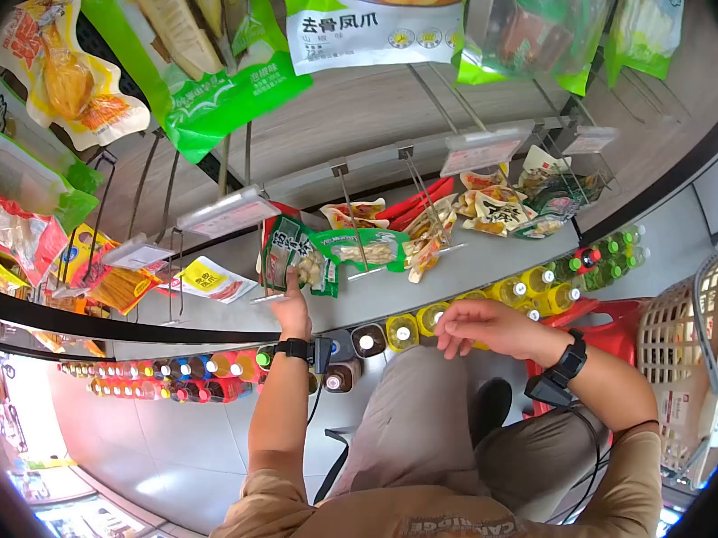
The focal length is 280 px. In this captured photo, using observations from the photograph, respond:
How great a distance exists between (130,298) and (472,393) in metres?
0.914

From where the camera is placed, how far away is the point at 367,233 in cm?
50.5

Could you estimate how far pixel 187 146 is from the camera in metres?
0.174

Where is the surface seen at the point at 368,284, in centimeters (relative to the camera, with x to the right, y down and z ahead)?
(2.4, 4.1, 71.9)

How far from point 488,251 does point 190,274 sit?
724mm

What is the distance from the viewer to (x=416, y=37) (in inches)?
6.49

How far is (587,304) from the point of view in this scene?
598 mm

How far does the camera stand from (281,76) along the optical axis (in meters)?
0.196

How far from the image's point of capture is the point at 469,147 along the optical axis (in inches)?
5.68

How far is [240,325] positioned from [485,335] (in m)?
0.679

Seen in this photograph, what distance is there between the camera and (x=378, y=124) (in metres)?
0.444

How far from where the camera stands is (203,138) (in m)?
0.175

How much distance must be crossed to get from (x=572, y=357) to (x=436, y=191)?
365mm

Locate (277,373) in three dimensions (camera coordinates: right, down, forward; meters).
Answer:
(-0.138, 0.181, 0.435)

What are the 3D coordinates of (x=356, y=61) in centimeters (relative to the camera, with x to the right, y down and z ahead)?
(-0.2, -17.8, 18.7)

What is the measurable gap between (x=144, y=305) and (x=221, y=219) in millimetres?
765

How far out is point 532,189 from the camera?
54.1 cm
